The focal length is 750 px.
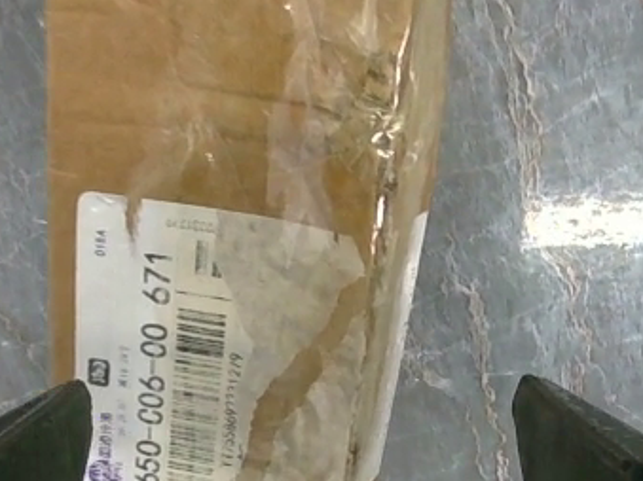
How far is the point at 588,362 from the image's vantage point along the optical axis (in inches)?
8.89

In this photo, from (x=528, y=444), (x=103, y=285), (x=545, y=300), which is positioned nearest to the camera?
(x=528, y=444)

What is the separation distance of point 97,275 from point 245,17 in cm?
6.1

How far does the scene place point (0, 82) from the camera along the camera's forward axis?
223 mm

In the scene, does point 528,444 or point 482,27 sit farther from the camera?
point 482,27

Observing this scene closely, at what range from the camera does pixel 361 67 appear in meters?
0.14

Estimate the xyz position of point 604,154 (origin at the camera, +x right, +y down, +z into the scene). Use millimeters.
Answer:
(78, -24, 209)

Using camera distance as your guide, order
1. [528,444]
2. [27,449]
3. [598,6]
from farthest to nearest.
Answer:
[598,6] → [528,444] → [27,449]

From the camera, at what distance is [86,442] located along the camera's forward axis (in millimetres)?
143

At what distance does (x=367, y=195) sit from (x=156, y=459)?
79 mm

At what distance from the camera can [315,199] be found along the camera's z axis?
0.14m

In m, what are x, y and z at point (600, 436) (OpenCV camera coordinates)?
(0.041, 0.029, 0.107)

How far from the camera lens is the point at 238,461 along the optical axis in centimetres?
16.3

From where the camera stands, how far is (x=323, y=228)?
0.15 m

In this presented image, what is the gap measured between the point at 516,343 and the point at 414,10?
125mm

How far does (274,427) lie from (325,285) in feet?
0.12

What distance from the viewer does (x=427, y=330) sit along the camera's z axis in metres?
0.23

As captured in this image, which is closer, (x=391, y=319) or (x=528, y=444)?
(x=528, y=444)

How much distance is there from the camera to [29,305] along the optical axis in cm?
24.2

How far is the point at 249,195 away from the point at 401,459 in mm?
130

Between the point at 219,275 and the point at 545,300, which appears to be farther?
the point at 545,300

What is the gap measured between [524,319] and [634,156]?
0.06m

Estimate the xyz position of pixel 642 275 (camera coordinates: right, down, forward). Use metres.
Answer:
(0.093, 0.010, 0.217)
